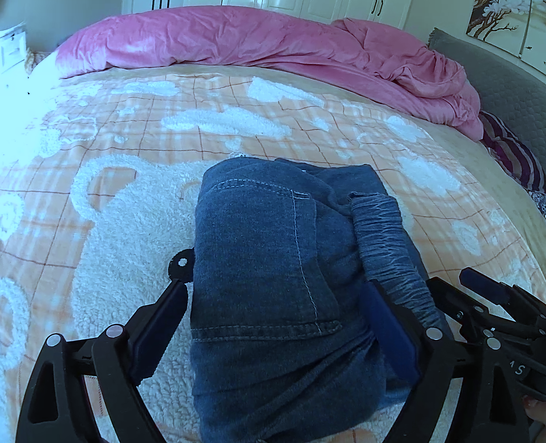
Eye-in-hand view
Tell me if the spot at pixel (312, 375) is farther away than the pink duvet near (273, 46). no
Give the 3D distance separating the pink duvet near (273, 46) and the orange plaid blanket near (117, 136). 0.546m
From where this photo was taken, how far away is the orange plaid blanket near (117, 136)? 0.254m
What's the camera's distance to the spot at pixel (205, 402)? 0.076m
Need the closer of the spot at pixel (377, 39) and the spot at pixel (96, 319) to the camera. the spot at pixel (96, 319)
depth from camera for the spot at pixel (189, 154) 0.254m
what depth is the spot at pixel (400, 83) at 0.593m
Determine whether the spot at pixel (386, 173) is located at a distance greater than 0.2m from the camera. yes
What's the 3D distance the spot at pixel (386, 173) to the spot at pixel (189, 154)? 0.258m
